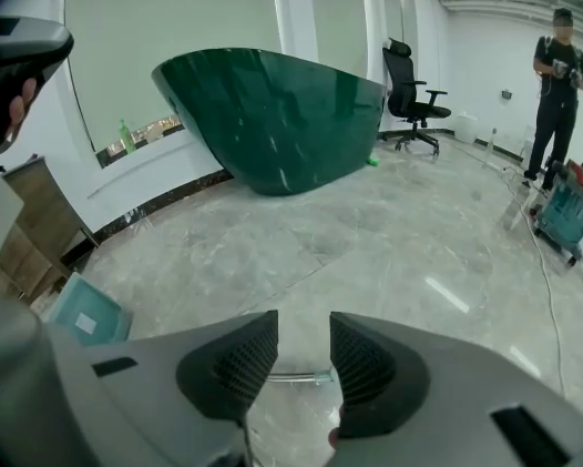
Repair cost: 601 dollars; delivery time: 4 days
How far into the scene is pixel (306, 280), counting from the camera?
around 18.5 inches
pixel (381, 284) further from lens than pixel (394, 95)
no
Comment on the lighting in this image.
The room is brightly lit, with light reflecting off the shiny floor.
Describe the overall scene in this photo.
A wide-angle view shows a room with a glossy, pale grey marble-look floor and white walls, with a large dark green tub-shaped object near the windows. A black office chair stands beyond it, and a person in dark clothes and a cap stands at the right near a teal wheeled item. Two grey gripper jaws with ridged black pads fill the foreground.
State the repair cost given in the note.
601 dollars
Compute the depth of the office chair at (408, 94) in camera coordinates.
around 41.0 inches
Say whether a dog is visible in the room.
No, there isn't one.
